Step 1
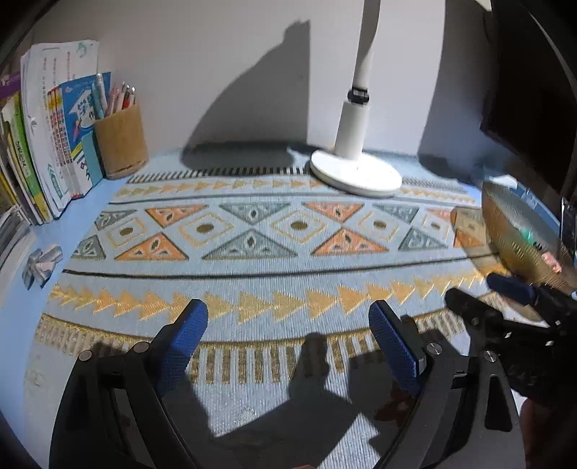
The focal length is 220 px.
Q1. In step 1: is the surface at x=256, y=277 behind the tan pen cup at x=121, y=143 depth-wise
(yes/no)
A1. No.

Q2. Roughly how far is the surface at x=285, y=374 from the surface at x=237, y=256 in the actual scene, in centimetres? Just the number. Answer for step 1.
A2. 11.2

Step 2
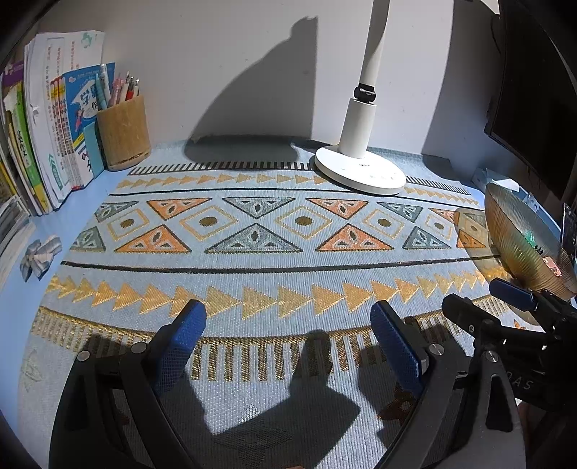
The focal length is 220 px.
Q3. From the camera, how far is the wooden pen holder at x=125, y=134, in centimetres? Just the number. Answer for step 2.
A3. 27.0

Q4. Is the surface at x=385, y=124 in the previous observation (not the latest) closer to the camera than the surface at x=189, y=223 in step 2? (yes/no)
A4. No.

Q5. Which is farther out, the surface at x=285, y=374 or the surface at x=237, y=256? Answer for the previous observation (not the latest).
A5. surface at x=237, y=256

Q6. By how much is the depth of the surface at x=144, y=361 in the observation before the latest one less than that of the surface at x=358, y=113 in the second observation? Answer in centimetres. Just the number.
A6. 23.7

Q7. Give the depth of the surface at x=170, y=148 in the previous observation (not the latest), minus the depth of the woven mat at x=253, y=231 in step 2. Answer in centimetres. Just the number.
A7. 15.9

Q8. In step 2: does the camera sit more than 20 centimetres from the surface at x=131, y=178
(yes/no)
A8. Yes.

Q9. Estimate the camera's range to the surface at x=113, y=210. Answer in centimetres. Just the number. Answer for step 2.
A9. 21.9

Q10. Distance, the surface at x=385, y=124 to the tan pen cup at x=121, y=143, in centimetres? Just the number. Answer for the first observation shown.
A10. 51.0

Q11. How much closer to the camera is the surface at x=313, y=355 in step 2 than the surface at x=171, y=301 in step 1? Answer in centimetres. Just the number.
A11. 2.3

